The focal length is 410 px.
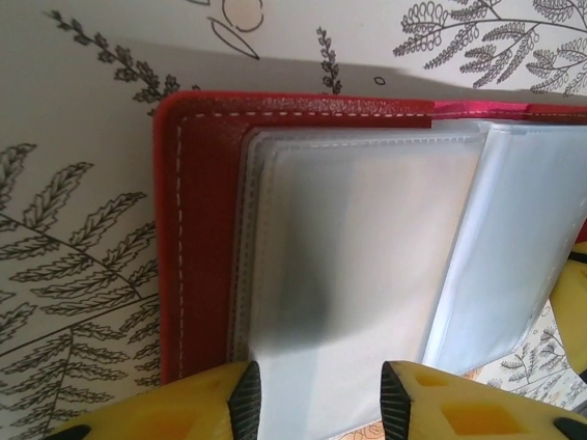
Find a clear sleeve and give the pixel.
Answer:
(340, 263)

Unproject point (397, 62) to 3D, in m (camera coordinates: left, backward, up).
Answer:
(-0.023, -0.088, 0.035)

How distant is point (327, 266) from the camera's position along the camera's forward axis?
0.289ft

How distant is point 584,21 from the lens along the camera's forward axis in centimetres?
11.4

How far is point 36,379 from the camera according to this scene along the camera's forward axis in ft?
0.254

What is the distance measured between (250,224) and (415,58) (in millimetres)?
53

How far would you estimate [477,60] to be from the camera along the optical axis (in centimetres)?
10.0

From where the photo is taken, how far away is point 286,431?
0.108 m

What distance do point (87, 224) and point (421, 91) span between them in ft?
0.252

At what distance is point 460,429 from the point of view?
0.222ft

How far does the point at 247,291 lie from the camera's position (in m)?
0.082

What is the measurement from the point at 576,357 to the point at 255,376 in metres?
0.125

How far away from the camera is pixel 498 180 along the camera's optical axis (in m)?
0.107

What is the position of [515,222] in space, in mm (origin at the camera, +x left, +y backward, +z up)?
(-68, -121, -1)

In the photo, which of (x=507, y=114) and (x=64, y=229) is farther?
(x=507, y=114)

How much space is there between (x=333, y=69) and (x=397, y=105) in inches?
0.60

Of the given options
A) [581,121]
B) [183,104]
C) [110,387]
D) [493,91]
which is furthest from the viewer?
[581,121]

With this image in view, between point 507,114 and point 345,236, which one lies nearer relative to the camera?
point 345,236
